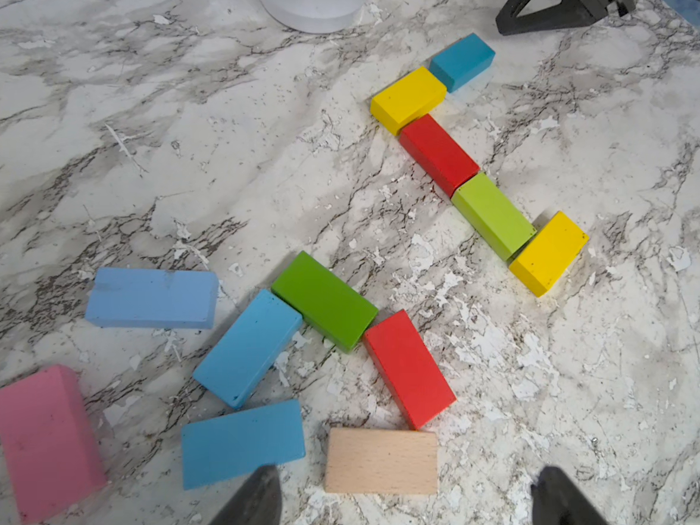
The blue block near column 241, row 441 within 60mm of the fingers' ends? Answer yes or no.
no

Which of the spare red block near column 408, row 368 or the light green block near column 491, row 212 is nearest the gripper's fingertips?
For the spare red block near column 408, row 368 versus the light green block near column 491, row 212, the item nearer the tool tip is the spare red block.

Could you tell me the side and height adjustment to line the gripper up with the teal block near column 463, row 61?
To point right at the teal block near column 463, row 61, I need to shift 52mm right and 71mm up.

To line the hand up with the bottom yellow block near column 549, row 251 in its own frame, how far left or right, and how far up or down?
The sideways and vertical offset from the gripper's axis to the bottom yellow block near column 549, row 251 is 105mm right and 42mm down.

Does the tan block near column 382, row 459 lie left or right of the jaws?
Compared with the jaws, the tan block near column 382, row 459 is off to the left.

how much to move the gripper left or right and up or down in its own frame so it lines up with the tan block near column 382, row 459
Aligning the claw with the tan block near column 382, row 459 in the tool frame takes 12mm left and 99mm down.

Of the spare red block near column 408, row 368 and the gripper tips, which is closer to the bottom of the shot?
The gripper tips are nearer the bottom of the shot than the spare red block near column 408, row 368.

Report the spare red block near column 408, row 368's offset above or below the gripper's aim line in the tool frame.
In the gripper frame, the vertical correction needed to align with the spare red block near column 408, row 368 is 74mm down.

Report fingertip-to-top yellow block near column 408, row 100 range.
Measured from the fingertips, the top yellow block near column 408, row 100 is 279mm away.

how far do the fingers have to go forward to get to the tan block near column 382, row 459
The tan block near column 382, row 459 lies ahead of the gripper tips, along the gripper axis, by 82mm.

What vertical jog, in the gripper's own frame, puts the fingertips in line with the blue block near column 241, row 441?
For the arm to point straight at the blue block near column 241, row 441, its up/down shift in the gripper frame is 84mm down.

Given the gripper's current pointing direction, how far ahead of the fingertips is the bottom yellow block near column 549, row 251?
The gripper's remaining advance to be level with the bottom yellow block near column 549, row 251 is 198mm.

